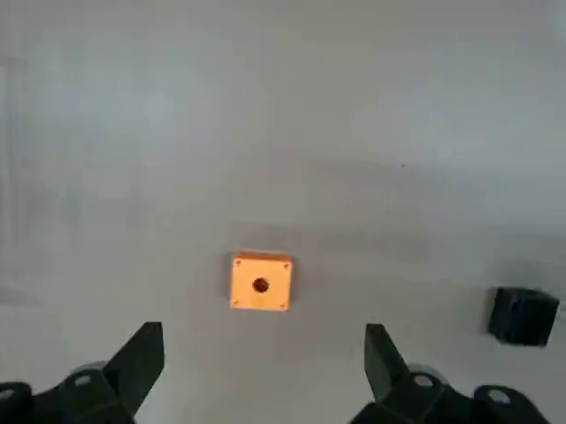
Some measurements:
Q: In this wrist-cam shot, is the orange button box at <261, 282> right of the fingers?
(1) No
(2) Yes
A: 1
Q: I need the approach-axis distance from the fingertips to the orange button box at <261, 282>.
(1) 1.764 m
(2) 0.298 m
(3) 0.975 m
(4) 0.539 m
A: 2
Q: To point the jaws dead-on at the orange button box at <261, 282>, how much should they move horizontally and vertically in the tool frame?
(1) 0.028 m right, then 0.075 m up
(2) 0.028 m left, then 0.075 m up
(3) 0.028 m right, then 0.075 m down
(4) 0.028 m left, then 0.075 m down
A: 4
